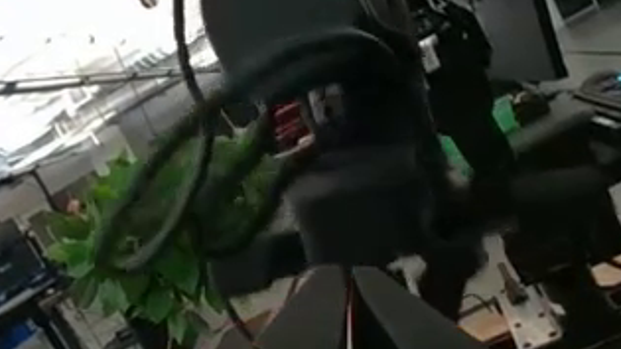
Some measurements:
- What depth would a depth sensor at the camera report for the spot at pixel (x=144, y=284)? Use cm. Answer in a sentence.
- It's about 53.1 cm away.
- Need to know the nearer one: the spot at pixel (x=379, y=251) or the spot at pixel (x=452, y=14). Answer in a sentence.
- Pretty sure it's the spot at pixel (x=379, y=251).
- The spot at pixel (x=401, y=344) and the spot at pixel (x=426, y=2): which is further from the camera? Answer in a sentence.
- That would be the spot at pixel (x=426, y=2).
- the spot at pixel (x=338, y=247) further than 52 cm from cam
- no
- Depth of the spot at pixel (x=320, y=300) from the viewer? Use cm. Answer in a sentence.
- The spot at pixel (x=320, y=300) sits about 9.2 cm away.
